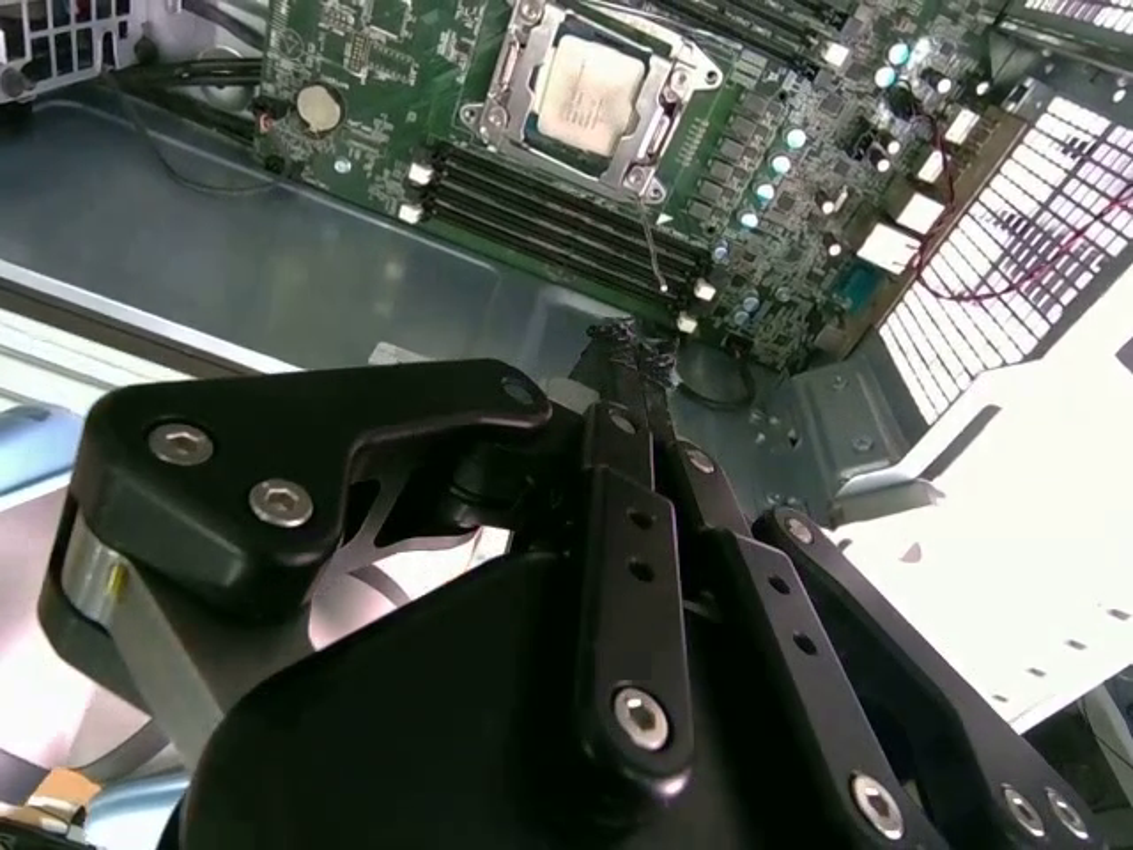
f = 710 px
**Question:** Compared to 0.02 meters, is the cpu seen at column 583, row 92 wider?
(A) No (B) Yes
**Answer:** (B)

**Question:** How far back from the lens is the cpu seen at column 583, row 92?
(A) 0.10 meters (B) 0.54 meters (C) 0.30 meters (D) 0.17 meters
**Answer:** (C)

